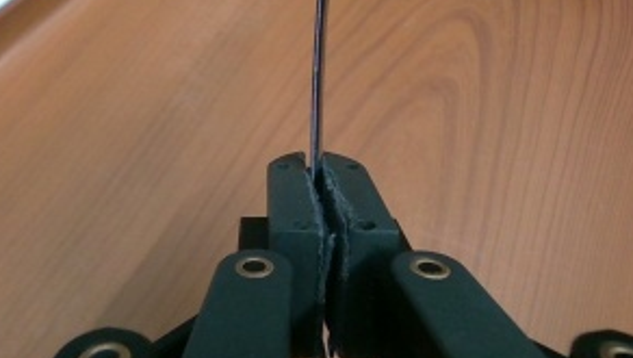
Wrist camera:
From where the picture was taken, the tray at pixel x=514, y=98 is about 20.4 cm away.
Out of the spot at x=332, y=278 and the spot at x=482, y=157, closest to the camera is the spot at x=332, y=278.
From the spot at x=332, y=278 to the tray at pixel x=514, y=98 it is 15.3 cm.
